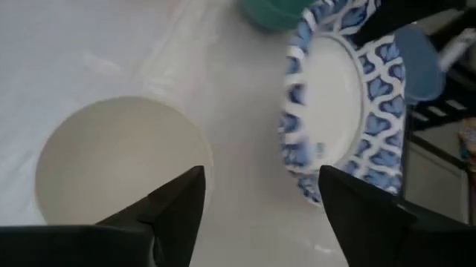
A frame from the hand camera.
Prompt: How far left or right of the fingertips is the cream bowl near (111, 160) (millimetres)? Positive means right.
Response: -163

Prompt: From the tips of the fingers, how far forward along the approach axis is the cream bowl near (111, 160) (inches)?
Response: 6.3

